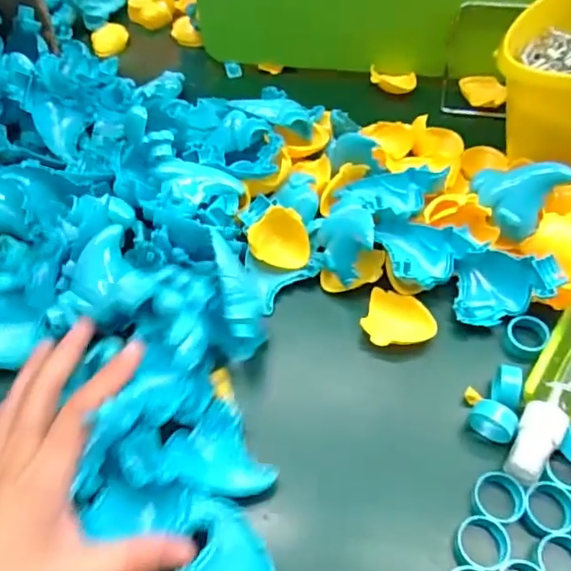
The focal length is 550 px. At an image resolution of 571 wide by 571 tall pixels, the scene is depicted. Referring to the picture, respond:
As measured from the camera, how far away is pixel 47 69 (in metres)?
0.467

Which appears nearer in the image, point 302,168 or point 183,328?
point 183,328

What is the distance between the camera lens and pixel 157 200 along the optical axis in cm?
38.5

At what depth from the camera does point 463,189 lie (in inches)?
16.54

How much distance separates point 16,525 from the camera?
253mm

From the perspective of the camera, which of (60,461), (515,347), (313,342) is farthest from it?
(313,342)

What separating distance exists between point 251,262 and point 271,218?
0.034 meters

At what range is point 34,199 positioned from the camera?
411mm

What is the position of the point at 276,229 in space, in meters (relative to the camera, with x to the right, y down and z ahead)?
(-0.006, -0.038, 0.383)

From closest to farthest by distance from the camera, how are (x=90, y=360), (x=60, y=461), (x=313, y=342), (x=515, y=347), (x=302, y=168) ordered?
(x=60, y=461) < (x=90, y=360) < (x=515, y=347) < (x=313, y=342) < (x=302, y=168)

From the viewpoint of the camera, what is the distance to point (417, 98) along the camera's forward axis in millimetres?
523

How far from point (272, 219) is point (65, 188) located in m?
0.160

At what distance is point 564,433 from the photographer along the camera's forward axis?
0.299 meters

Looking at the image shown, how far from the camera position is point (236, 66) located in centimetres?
56.1

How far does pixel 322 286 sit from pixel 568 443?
175mm

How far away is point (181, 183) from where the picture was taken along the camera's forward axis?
386mm

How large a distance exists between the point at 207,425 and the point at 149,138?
211 millimetres

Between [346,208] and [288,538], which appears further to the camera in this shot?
[346,208]

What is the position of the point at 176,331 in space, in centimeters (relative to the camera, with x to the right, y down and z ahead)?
(-6.2, 2.6, 31.2)

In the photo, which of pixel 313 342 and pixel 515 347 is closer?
pixel 515 347

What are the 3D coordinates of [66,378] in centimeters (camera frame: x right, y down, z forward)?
(-11.8, 5.0, 29.8)

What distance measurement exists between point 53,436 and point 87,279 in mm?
119

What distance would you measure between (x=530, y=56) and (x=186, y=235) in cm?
29.1
